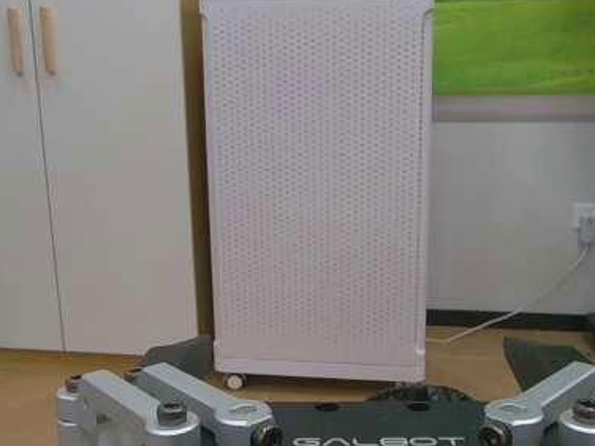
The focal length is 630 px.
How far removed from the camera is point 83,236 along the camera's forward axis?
5.639 feet

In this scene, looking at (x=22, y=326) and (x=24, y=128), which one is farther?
(x=22, y=326)

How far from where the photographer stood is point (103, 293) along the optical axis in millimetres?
1752

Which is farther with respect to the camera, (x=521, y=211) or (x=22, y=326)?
(x=521, y=211)

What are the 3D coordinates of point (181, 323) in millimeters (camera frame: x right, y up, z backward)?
(-317, -275, -1732)

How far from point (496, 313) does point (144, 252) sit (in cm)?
116.2

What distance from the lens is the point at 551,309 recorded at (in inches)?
80.35

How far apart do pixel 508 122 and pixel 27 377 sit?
1.62 meters

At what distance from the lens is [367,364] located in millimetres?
1635

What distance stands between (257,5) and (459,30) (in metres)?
0.73

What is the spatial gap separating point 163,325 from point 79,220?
36.3 cm

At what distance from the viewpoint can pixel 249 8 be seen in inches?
58.07

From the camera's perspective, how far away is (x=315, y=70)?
1.48m

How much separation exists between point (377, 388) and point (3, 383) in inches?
41.20

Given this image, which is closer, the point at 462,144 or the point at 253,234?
the point at 253,234

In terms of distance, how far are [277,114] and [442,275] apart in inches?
35.09

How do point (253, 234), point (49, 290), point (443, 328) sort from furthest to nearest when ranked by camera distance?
point (443, 328), point (49, 290), point (253, 234)

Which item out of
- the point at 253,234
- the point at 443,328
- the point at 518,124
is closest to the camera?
the point at 253,234

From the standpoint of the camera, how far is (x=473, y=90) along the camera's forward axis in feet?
6.31

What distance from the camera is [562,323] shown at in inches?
80.30

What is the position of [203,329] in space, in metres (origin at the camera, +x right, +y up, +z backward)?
(-0.258, -0.294, -1.742)

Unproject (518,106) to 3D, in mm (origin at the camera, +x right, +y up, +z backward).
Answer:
(691, 364, -1909)

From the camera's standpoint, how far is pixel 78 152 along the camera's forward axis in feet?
5.46
